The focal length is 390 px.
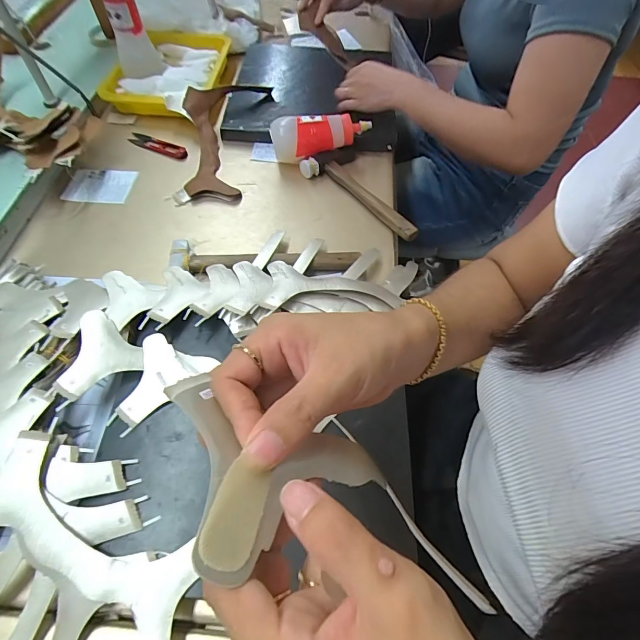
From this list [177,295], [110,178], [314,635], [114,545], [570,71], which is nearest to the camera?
[314,635]

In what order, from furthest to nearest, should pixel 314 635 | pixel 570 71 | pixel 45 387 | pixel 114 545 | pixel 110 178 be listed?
pixel 110 178 > pixel 570 71 > pixel 45 387 > pixel 114 545 > pixel 314 635

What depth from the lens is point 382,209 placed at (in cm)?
56.3

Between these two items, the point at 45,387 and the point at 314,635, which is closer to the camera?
the point at 314,635

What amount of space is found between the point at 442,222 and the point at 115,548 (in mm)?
714

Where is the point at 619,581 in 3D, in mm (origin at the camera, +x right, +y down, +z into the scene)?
(128, 112, 164)

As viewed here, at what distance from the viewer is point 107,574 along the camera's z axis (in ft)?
1.037

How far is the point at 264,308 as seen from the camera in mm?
441

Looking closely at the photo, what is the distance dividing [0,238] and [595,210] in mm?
660

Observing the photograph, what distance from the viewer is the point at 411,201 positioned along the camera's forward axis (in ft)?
2.499

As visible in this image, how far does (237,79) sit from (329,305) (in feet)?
2.022

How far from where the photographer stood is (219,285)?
1.527 feet

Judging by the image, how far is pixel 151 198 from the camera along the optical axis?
591 millimetres

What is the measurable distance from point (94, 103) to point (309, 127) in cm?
39.3

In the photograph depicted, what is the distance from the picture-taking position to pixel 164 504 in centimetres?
35.1

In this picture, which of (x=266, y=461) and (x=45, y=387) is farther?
(x=45, y=387)

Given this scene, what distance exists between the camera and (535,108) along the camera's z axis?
1.718 feet

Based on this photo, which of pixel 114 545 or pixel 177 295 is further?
pixel 177 295

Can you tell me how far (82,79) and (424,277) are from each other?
981 millimetres

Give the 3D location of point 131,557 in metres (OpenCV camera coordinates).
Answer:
(-0.158, 0.200, 0.325)

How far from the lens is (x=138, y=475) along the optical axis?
36.2cm

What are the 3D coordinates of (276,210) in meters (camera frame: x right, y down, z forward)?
(-0.066, -0.164, 0.578)

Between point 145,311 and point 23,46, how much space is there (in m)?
0.496
